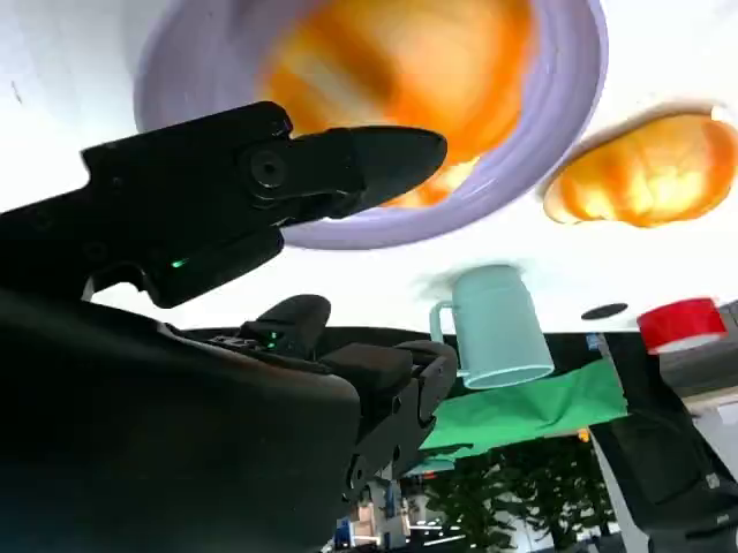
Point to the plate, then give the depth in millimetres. (x=554, y=128), 225 mm
